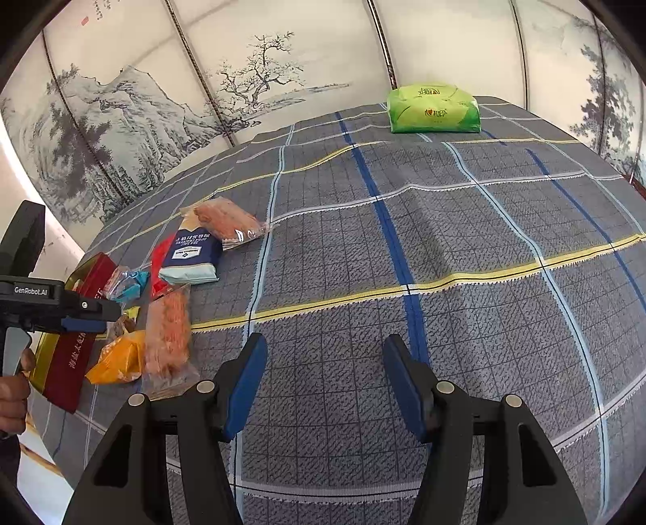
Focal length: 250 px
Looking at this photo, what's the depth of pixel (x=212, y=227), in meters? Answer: Looks like 0.220 m.
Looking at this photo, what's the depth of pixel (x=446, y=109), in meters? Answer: 0.255 m, roughly.
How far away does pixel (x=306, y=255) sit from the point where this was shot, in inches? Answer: Looks like 7.5 in.
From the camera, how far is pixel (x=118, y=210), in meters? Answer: It's roughly 0.716 m from the lens.
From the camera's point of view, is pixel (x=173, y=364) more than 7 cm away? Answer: Yes
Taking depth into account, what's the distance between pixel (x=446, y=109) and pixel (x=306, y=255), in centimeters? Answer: I'd say 28.5 cm.
